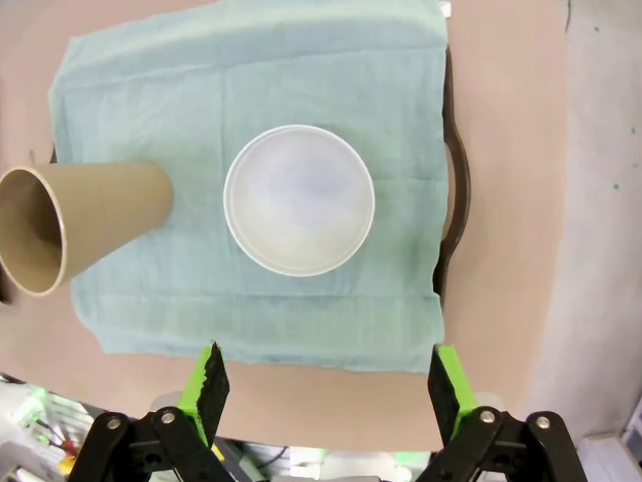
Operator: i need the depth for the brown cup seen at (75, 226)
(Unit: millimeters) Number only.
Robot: 195
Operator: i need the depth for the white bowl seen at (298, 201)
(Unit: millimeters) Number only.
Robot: 313
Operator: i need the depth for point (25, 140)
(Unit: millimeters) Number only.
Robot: 351
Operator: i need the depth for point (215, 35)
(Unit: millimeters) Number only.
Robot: 284
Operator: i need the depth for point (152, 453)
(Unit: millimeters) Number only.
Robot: 86
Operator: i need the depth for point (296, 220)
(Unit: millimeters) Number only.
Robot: 312
